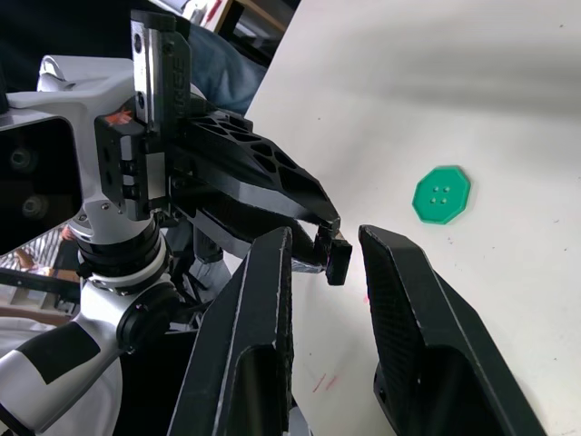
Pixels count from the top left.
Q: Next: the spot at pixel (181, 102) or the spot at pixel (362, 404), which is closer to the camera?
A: spot at pixel (181, 102)
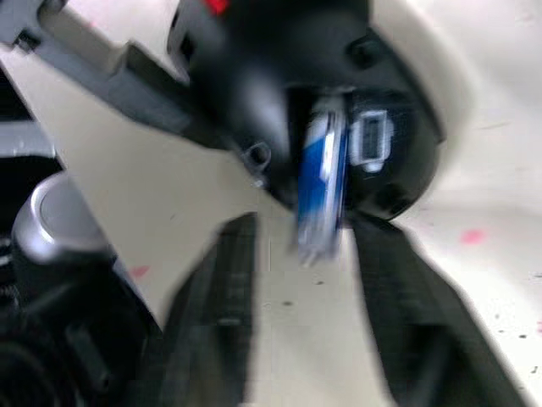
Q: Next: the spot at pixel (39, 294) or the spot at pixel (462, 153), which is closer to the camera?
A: spot at pixel (462, 153)
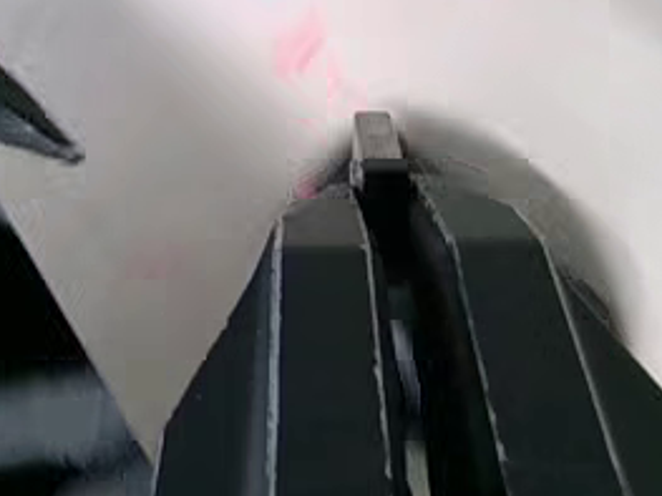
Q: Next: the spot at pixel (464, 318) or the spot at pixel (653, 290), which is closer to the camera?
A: spot at pixel (464, 318)
